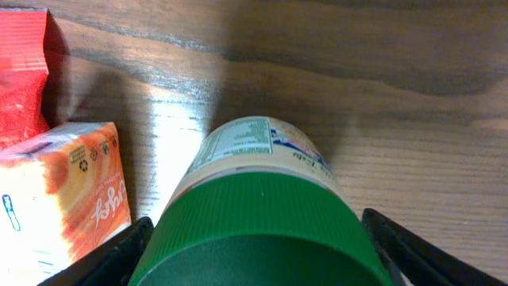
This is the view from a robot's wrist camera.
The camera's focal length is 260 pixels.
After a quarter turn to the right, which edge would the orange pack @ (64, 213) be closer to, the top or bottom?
top
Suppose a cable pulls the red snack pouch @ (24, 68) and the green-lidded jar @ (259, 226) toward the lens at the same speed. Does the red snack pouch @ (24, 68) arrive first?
no
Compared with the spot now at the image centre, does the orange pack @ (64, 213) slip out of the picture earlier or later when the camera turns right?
earlier
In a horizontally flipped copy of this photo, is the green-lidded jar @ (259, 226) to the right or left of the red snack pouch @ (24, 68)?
left
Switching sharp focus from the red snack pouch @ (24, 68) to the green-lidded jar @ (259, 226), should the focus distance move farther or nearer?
nearer
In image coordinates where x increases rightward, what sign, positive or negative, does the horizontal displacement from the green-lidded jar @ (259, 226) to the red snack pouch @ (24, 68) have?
negative
